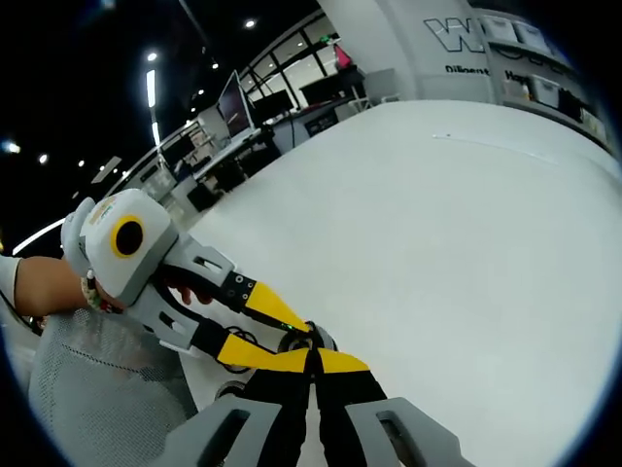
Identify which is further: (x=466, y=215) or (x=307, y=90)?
(x=307, y=90)

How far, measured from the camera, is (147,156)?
11.698 feet

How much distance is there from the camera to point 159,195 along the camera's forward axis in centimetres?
394.7

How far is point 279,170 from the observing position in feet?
1.657

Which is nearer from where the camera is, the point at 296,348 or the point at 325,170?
the point at 296,348

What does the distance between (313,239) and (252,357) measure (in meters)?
0.157

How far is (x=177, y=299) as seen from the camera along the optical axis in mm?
276

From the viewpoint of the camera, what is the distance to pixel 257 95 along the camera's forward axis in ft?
11.801

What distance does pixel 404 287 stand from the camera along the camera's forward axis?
0.499 feet

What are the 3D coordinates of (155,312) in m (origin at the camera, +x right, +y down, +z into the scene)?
(-0.110, 0.046, 0.108)

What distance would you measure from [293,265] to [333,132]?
0.569 metres

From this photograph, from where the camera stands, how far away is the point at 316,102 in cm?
266.5

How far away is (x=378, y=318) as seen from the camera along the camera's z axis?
143 millimetres

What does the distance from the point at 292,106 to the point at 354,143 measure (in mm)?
2500

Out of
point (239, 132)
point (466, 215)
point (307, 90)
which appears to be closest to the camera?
point (466, 215)

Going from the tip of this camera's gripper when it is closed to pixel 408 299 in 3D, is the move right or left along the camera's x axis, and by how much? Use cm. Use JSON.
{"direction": "right", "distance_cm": 6.9}

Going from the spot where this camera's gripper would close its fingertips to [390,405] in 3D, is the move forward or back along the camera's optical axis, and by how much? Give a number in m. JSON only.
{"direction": "back", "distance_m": 0.077}

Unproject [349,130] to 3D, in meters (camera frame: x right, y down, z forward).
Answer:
(0.114, -0.370, 0.572)

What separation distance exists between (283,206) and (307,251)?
137 mm

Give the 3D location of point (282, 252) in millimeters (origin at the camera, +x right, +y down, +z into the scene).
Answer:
(-38, 6, 248)

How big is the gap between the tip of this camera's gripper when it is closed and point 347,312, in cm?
4.1

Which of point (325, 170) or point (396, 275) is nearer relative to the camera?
point (396, 275)

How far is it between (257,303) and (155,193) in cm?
558.1

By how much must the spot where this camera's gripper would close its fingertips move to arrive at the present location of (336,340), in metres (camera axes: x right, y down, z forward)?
(0.014, 0.008, 0.019)

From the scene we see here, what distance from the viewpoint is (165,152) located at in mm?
2527

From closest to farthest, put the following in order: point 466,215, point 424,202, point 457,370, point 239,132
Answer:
point 457,370 < point 466,215 < point 424,202 < point 239,132

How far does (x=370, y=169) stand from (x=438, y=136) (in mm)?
200
